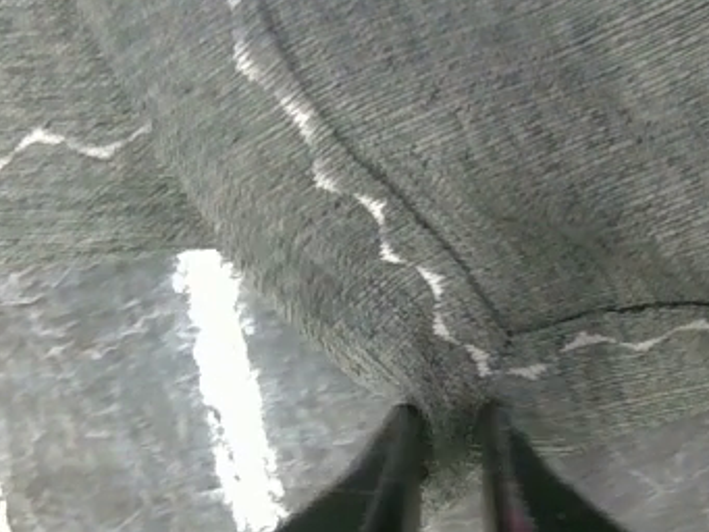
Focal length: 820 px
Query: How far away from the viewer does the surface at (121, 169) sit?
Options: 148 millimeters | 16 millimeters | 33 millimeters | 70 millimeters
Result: 148 millimeters
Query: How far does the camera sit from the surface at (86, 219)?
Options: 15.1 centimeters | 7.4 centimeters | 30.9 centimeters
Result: 15.1 centimeters
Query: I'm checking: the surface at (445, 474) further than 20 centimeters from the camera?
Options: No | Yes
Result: No
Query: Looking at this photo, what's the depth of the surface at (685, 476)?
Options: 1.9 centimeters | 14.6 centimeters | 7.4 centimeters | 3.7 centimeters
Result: 14.6 centimeters
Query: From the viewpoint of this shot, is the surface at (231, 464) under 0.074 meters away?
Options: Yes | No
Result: No
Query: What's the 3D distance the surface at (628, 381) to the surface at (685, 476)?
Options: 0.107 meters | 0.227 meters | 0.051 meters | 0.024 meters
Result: 0.024 meters
